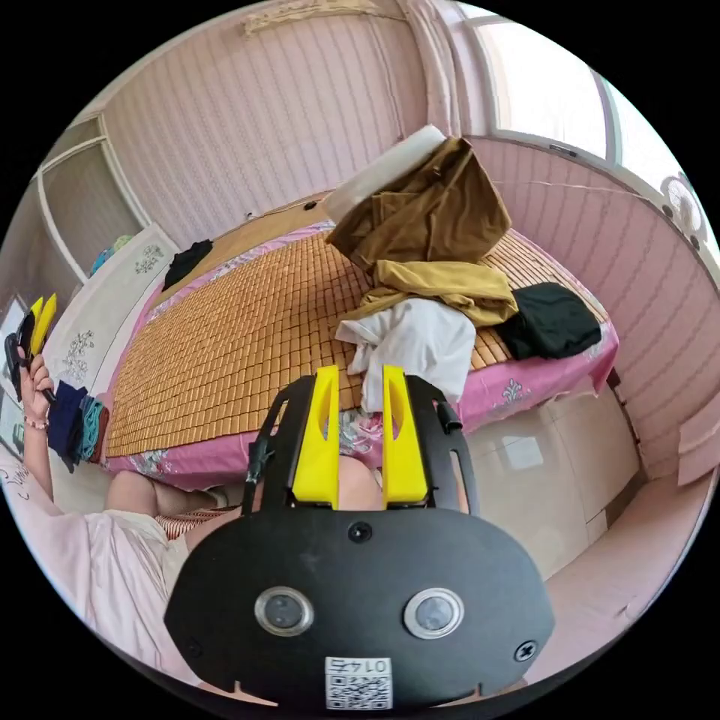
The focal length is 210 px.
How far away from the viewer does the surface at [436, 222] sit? Its depth is about 37cm.
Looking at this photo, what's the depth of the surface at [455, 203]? Approximately 34cm.
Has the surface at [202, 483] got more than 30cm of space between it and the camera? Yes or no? yes
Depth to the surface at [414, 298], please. It's roughly 39cm from the lens.
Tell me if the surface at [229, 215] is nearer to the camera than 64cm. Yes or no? no
